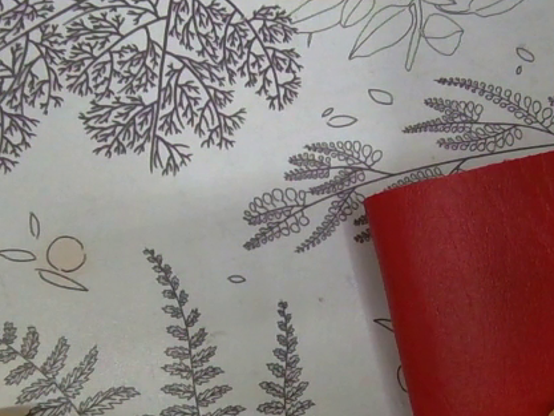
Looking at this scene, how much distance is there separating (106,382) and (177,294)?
21 mm

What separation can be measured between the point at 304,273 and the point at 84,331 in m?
0.04

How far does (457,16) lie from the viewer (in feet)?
0.39

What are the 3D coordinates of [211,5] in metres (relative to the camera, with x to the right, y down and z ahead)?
(-0.014, -0.043, 0.113)

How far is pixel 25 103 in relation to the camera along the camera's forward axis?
0.11 m

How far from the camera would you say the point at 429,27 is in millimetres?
116

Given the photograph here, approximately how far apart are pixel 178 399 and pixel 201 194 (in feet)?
0.13

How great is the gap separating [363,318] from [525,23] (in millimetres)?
76

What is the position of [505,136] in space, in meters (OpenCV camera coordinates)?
(0.049, -0.015, 0.113)

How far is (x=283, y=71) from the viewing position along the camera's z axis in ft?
0.37

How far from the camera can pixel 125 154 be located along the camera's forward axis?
106mm

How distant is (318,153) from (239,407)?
0.175 ft

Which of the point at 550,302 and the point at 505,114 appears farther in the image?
the point at 505,114

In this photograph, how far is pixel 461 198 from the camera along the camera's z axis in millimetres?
96

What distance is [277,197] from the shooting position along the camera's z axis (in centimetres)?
10.6

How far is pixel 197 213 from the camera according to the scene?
0.342 feet

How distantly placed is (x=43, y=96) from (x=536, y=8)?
10.9cm

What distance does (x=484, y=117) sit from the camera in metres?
0.11

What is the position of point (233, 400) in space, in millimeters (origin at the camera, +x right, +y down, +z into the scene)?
(-8, 37, 97)
